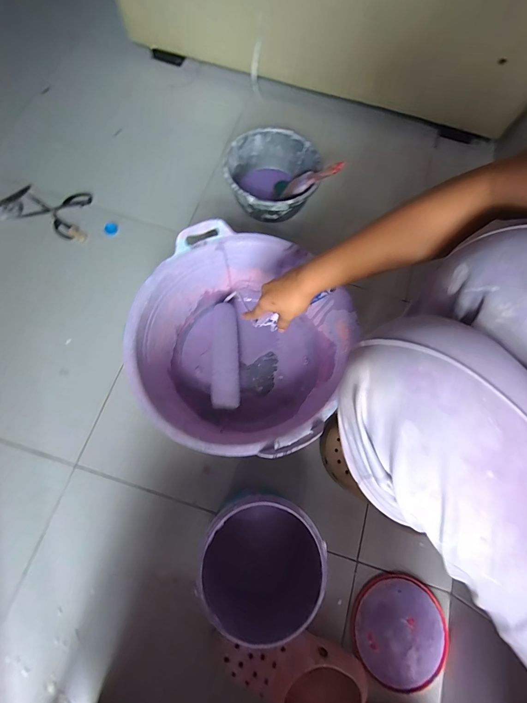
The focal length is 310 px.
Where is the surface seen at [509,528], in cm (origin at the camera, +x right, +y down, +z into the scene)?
(16.8, 12.0, 21.2)

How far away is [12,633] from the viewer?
1.797ft

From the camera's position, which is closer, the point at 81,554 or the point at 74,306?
the point at 81,554

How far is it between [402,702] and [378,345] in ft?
2.243

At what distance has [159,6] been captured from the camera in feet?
2.814

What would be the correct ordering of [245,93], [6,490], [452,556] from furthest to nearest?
[245,93], [6,490], [452,556]

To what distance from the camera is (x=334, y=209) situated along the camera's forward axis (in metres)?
1.074

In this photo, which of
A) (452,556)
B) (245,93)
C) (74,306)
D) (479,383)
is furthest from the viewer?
(245,93)

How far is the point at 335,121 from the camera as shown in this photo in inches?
39.59

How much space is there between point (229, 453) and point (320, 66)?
3.791ft

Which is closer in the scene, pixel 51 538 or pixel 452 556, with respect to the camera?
pixel 452 556

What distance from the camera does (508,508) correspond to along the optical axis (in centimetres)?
21.0

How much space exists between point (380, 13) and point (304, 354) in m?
0.904

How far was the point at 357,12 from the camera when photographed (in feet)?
2.676

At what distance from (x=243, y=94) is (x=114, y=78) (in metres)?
0.398

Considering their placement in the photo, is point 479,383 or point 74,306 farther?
point 74,306

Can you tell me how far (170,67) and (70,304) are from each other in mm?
847

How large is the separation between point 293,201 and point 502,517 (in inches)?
27.80

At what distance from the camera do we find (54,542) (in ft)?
1.945

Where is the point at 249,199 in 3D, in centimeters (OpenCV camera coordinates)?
(-3.3, -35.8, 73.2)

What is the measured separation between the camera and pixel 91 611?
0.560 meters

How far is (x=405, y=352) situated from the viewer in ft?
0.744

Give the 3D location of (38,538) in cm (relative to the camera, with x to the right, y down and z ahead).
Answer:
(-43.2, 36.0, 59.8)
